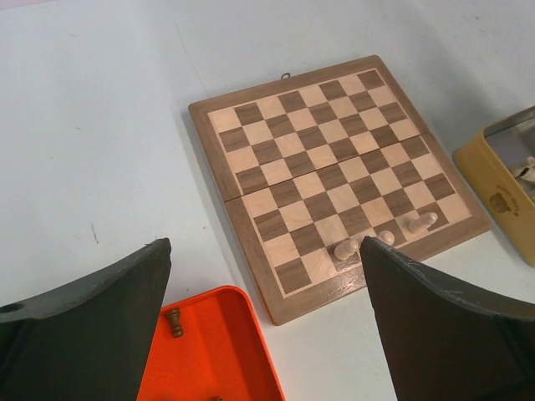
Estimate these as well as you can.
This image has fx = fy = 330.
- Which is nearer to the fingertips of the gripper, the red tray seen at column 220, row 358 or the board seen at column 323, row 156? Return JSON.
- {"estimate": "red tray"}
